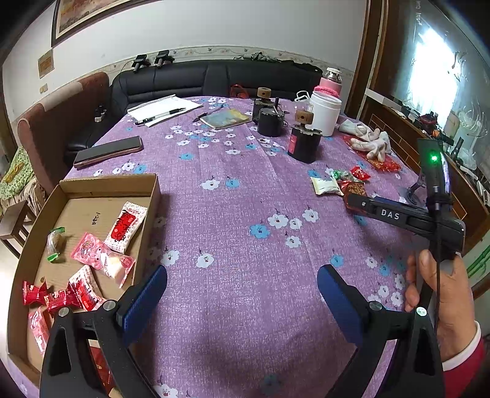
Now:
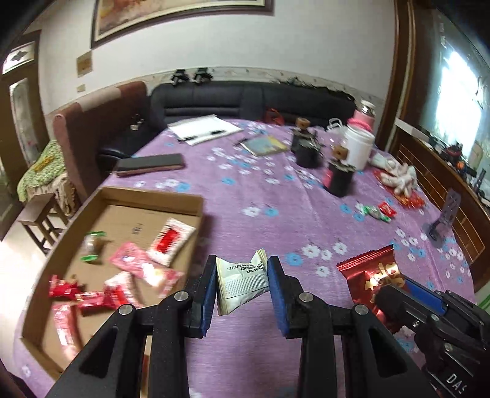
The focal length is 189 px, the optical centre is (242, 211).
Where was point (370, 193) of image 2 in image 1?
[340, 157]
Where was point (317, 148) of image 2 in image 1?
[280, 116]
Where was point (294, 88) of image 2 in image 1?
[259, 62]
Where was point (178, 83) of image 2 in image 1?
[139, 68]
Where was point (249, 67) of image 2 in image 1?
[211, 45]
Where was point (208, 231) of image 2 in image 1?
[166, 211]
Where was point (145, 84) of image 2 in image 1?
[106, 75]
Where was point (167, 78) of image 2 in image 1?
[128, 65]
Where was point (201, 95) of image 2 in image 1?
[163, 78]
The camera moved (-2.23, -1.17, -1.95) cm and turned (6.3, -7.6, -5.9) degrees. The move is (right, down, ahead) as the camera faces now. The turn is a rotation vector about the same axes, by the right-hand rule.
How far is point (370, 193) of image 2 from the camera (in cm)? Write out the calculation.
Same point in image 1: (340, 157)
Lens distortion: too large to triangulate
Estimated depth ≈ 34.6 cm
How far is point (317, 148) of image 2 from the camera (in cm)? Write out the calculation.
Same point in image 1: (280, 116)
Lens distortion: too large to triangulate
Estimated depth ≈ 39.0 cm
